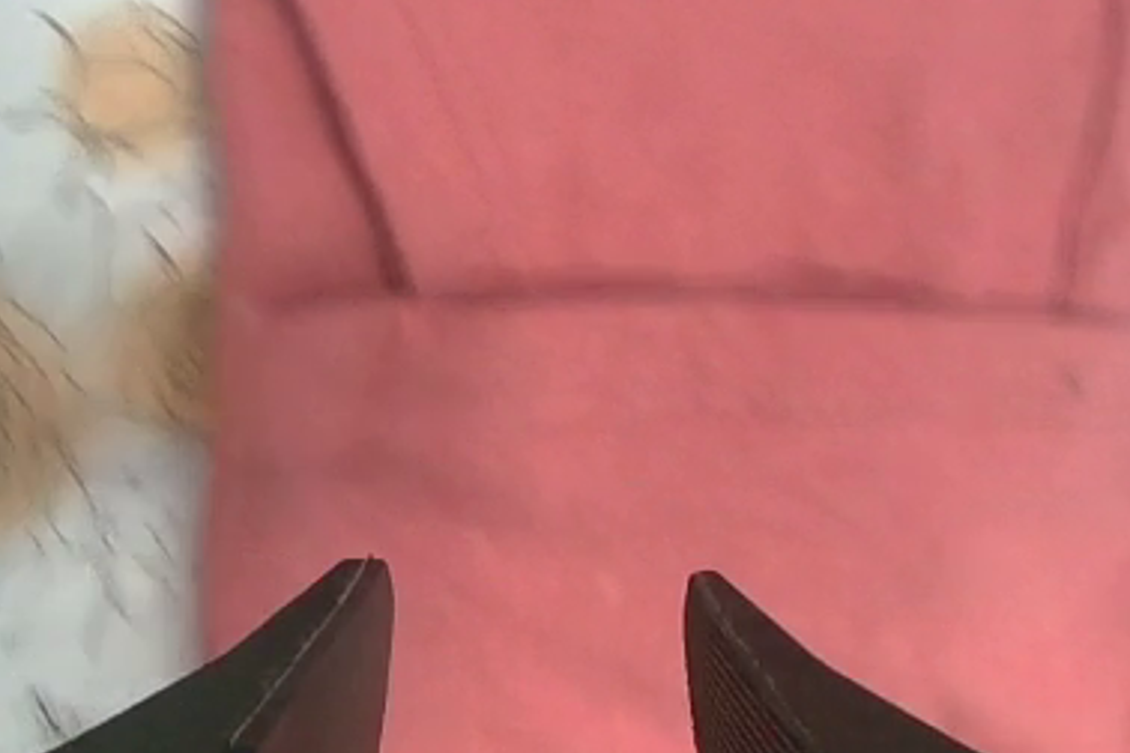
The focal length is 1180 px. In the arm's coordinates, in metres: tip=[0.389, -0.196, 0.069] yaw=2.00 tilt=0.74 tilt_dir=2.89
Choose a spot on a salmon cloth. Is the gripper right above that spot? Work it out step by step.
Salmon cloth: at (772, 132)
Spot straight below the gripper: (374, 473)
Error right in the picture ≈ 0.081 m
Error up in the picture ≈ 0.051 m
Picture right, in the arm's axes = (cos(yaw), sin(yaw)) = (cos(2.00), sin(2.00)) = (-0.416, 0.909)
Picture up, in the arm's axes = (-sin(yaw), cos(yaw)) = (-0.909, -0.416)
Move = error right · picture right + error up · picture up = 0.081 · (-0.416, 0.909) + 0.051 · (-0.909, -0.416) = (-0.080, 0.052) m
New position = tip + move = (0.389, -0.196) + (-0.080, 0.052) = (0.309, -0.144) m
Length of the move = √((-0.080)² + 0.052²) = 0.095 m
Lined up (within 0.02 m)? 0.095 ≥ 0.02, so no
